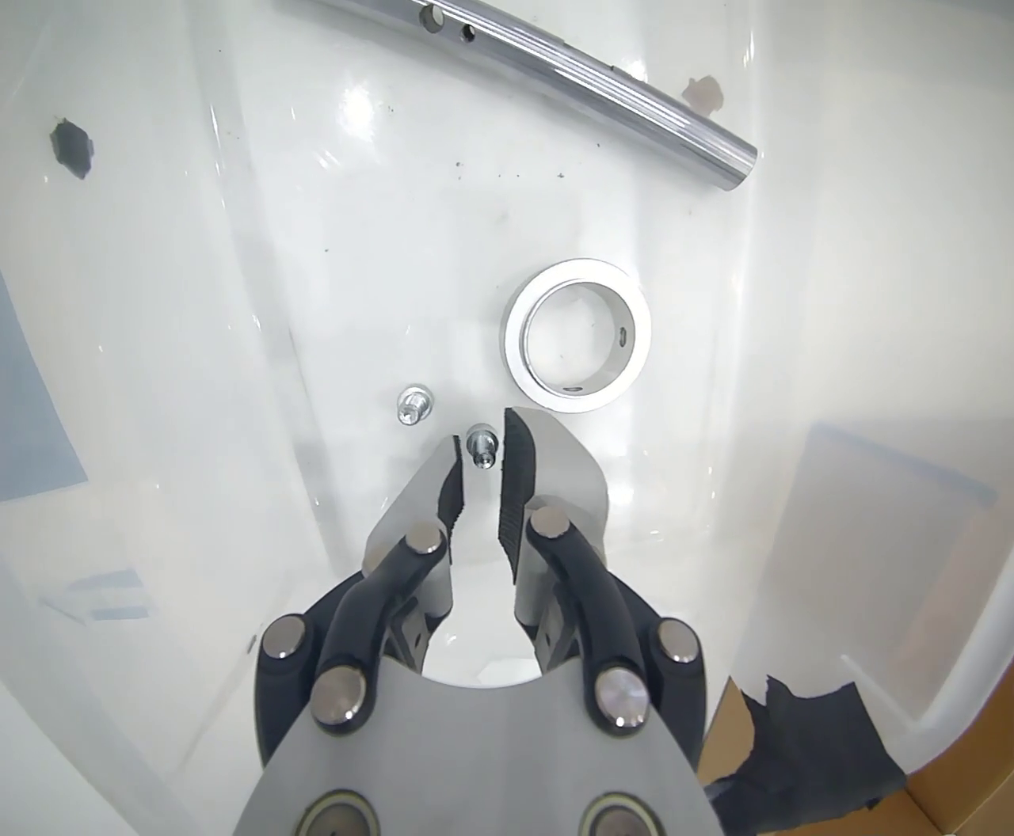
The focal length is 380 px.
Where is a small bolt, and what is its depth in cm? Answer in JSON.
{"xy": [481, 450], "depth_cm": 14.6}
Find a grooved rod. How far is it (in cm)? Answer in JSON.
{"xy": [570, 71], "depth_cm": 10.0}
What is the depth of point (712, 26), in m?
0.11
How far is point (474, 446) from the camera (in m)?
0.15
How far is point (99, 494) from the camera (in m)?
0.14
